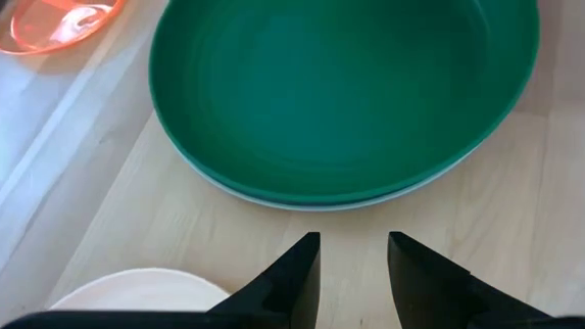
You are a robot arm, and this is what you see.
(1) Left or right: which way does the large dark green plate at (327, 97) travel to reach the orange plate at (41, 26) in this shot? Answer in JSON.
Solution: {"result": "left"}
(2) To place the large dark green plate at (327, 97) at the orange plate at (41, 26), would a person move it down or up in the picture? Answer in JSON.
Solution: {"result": "up"}
